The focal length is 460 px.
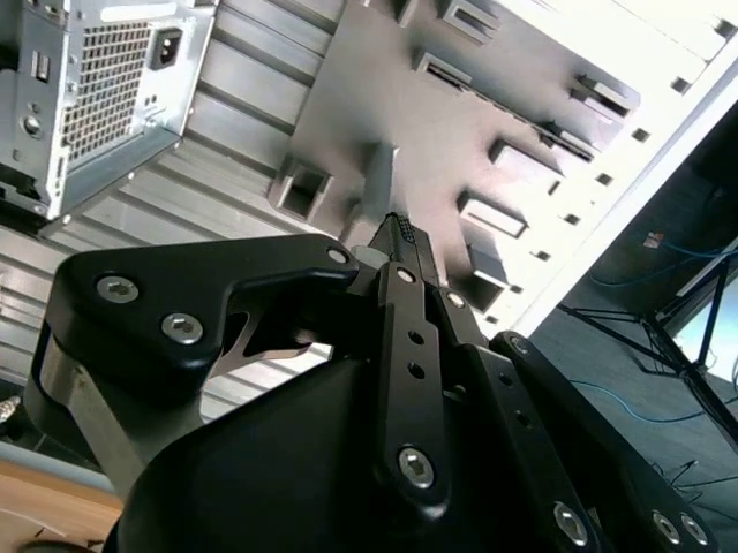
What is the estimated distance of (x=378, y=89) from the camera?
0.330 meters

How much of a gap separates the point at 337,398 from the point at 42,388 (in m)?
0.057

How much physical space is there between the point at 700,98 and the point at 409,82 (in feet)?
0.692

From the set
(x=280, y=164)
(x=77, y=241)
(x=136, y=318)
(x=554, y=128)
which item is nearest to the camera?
(x=136, y=318)

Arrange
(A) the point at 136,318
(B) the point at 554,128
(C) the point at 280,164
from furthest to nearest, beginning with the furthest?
(C) the point at 280,164
(B) the point at 554,128
(A) the point at 136,318

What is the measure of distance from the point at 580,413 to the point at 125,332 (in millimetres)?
95

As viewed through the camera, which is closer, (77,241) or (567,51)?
(567,51)

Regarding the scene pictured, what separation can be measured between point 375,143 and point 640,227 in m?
1.192

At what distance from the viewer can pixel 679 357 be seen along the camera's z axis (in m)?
1.166

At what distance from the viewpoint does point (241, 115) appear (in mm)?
352

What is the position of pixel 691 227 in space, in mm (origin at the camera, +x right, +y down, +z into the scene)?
(903, -126, 1261)

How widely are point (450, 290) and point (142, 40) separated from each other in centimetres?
23.9

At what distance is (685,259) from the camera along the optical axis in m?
1.313

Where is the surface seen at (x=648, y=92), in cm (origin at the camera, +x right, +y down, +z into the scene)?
(20.3, -13.0, 32.6)

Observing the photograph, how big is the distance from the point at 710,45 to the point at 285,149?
310 millimetres

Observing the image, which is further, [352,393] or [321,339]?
[321,339]

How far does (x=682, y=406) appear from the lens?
1.655 m

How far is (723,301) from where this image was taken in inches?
48.97

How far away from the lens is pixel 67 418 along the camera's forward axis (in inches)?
3.36

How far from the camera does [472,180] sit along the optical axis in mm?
361

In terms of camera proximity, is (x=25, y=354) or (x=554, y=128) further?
(x=25, y=354)

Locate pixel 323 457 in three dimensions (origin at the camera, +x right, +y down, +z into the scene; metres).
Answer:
(-0.007, 0.028, 0.068)

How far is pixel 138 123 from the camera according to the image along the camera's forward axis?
304 millimetres
